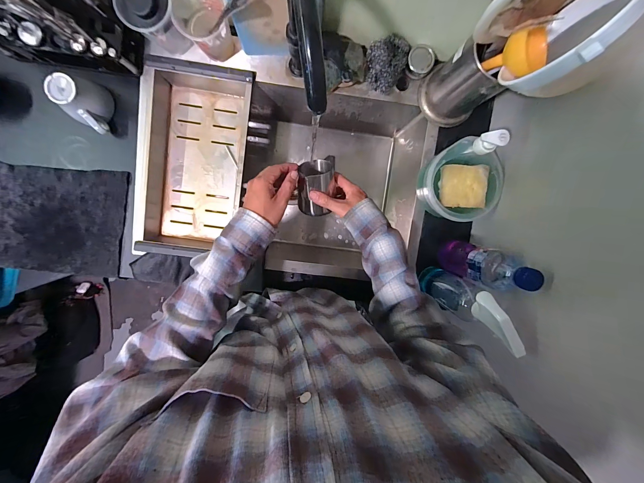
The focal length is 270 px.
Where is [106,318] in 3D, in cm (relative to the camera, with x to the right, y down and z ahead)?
(-117.8, 42.0, 148.2)

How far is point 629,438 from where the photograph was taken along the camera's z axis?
287mm

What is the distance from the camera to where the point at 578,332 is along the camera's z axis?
1.159 ft

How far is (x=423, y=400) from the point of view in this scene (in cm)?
27.2

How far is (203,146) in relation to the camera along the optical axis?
59.8 cm

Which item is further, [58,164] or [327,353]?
[58,164]

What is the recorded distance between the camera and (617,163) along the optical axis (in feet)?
1.07

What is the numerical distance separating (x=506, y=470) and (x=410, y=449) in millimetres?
73

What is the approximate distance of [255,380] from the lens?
292 millimetres

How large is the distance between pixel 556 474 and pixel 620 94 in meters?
0.43

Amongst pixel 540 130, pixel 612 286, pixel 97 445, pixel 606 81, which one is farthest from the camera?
pixel 540 130

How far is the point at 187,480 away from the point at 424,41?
0.67 meters

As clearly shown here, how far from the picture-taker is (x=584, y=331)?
34.6 cm

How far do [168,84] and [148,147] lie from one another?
147 millimetres

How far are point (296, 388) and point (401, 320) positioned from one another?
224mm

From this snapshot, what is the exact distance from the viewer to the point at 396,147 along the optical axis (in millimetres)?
732

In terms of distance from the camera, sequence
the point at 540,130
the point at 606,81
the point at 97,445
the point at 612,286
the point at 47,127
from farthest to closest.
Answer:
the point at 47,127
the point at 540,130
the point at 606,81
the point at 612,286
the point at 97,445

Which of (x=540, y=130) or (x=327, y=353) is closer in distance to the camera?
(x=327, y=353)

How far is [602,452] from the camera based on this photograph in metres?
0.32

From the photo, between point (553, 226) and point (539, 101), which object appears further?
point (539, 101)

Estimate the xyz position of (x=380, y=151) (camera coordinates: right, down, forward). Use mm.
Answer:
(164, -251, 756)

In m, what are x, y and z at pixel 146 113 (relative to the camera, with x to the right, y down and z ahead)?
(-0.348, -0.254, 0.536)

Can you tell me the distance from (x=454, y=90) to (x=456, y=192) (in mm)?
178
